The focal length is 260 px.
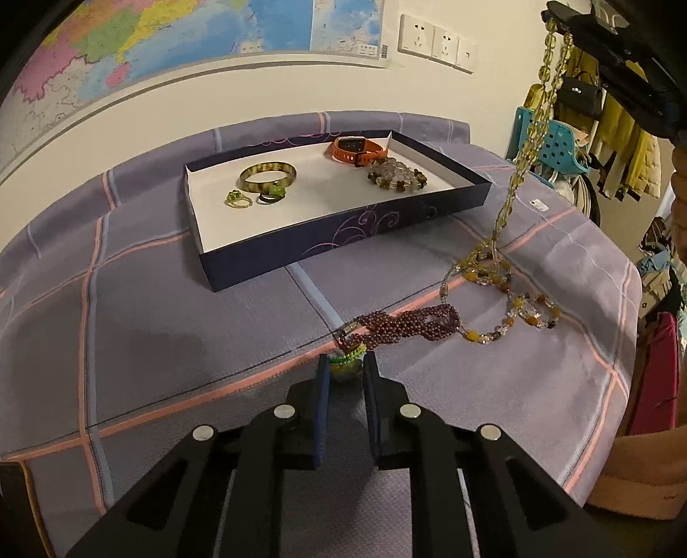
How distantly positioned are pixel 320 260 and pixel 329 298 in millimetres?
35

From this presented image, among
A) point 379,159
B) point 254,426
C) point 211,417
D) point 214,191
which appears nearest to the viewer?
point 254,426

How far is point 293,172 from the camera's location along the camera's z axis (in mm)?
259

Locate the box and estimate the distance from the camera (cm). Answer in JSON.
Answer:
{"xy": [344, 241], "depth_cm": 19.1}

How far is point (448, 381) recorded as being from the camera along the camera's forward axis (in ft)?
0.425

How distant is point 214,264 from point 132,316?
0.246ft

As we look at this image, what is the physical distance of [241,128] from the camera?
0.988ft

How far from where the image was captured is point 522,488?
0.043 m

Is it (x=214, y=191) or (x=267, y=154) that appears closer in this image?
(x=214, y=191)

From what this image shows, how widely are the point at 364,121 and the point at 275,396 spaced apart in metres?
0.449

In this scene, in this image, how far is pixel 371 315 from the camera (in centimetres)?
15.5

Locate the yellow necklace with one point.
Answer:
[511, 193]

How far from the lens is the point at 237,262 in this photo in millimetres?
151

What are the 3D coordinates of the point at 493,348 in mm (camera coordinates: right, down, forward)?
(93, 33, 144)

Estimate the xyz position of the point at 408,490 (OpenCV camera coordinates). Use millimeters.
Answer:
(29, 87, 92)

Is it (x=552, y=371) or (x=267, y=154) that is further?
(x=267, y=154)

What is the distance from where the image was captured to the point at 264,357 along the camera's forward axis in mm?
132

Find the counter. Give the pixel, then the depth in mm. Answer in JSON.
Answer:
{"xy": [150, 309], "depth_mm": 142}

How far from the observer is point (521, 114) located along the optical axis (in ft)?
1.915

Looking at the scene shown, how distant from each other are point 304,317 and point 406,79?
513 millimetres
